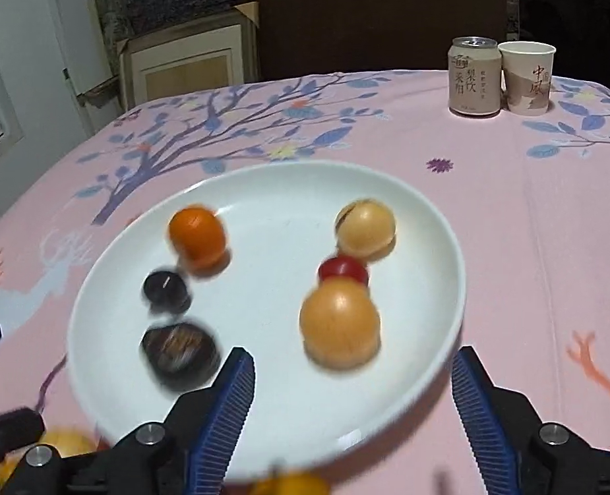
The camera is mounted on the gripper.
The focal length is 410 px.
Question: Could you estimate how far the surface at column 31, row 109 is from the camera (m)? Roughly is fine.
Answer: That's 1.20 meters.

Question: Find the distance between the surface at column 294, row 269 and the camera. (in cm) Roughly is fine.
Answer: I'd estimate 28 centimeters.

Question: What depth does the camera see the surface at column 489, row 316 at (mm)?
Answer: Its depth is about 224 millimeters.

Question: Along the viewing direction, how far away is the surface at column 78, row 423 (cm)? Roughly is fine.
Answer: Its depth is about 22 centimeters.

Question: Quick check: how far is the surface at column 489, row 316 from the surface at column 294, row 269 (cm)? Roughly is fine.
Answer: Just about 13 centimeters.

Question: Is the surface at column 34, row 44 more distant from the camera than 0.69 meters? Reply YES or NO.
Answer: YES

